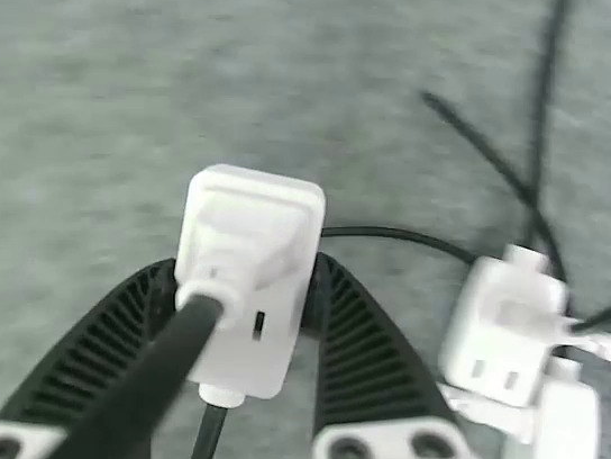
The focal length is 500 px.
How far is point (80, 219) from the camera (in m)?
0.20
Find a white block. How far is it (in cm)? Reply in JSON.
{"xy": [252, 219], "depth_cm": 11.7}
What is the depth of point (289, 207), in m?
0.12
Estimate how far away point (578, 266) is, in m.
0.21
